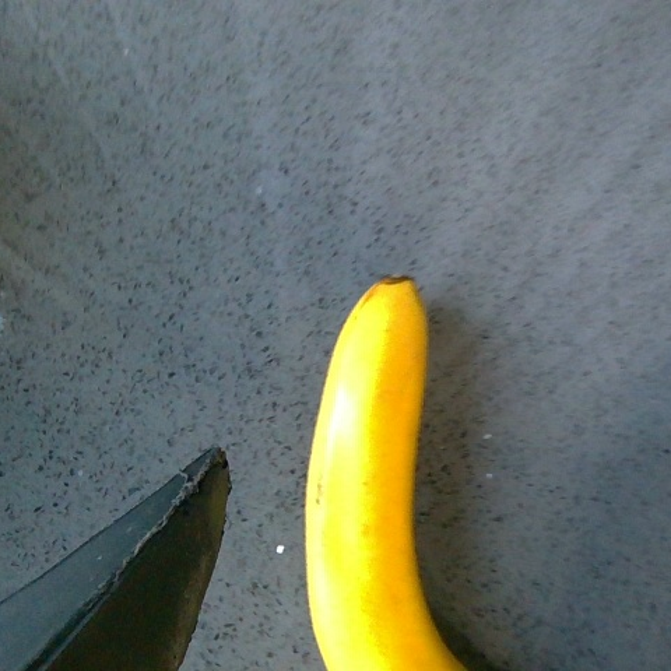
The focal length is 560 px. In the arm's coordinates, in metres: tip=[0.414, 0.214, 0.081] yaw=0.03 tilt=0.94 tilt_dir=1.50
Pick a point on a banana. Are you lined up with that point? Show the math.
Banana: at (372, 621)
Going straight down, the gripper lands at: (391, 520)
Error right in the image ≈ -0.005 m
Error up in the image ≈ -0.031 m
Image right, in the arm's axes = (cos(yaw), sin(yaw)) = (cos(0.03), sin(0.03)) = (1.000, 0.030)
Image up, in the arm's axes = (-sin(yaw), cos(yaw)) = (-0.030, 1.000)
Move = error right × image right + error up × image up = -0.005 × (1.000, 0.030) + (-0.031) × (-0.030, 1.000) = (-0.004, -0.031) m
Target = tip + move = (0.414, 0.214) + (-0.004, -0.031) = (0.410, 0.183) m
Length of the move = √((-0.004)² + (-0.031)²) = 0.031 m
Lined up (within 0.02 m)? 0.031 ≥ 0.02, so no
